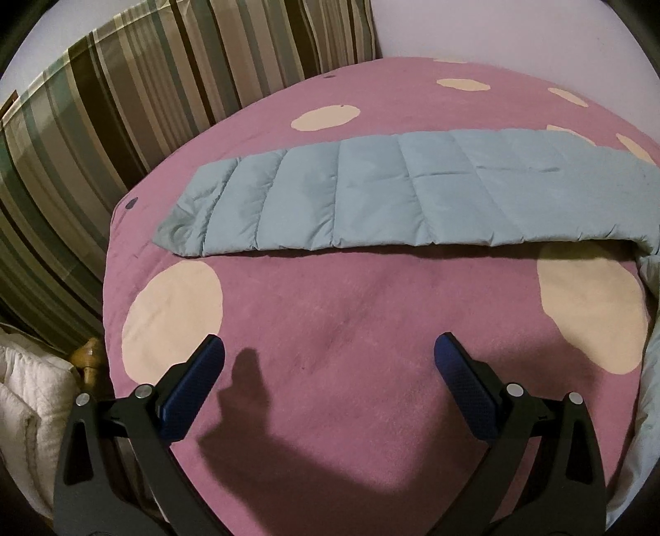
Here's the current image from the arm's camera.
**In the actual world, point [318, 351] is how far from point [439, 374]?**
Around 5.5 centimeters

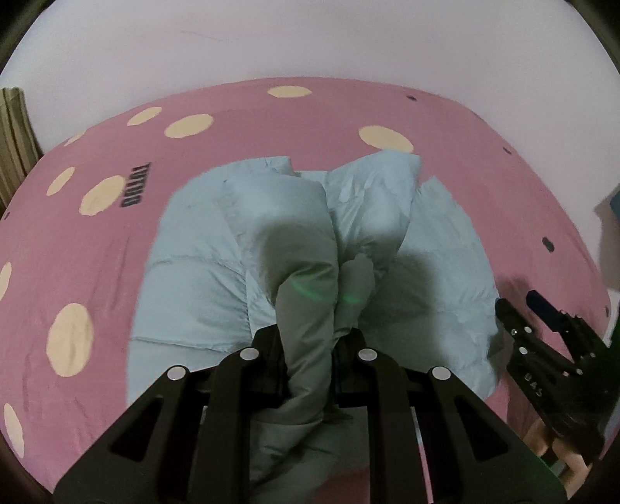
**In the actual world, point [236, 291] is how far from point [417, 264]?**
Around 14.5 centimeters

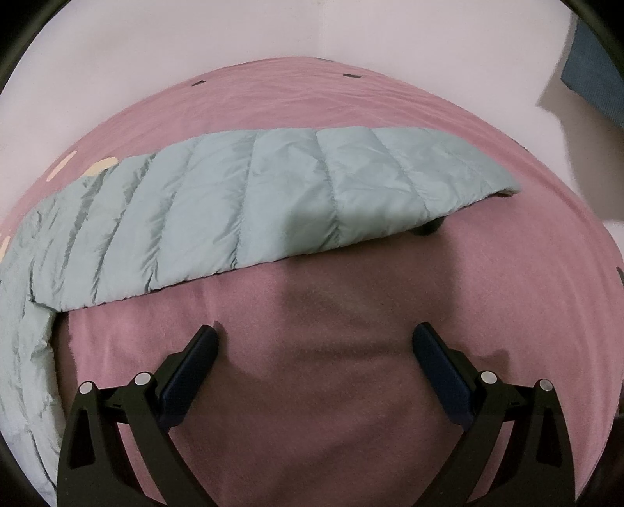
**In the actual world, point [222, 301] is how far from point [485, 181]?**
Around 18.8 centimeters

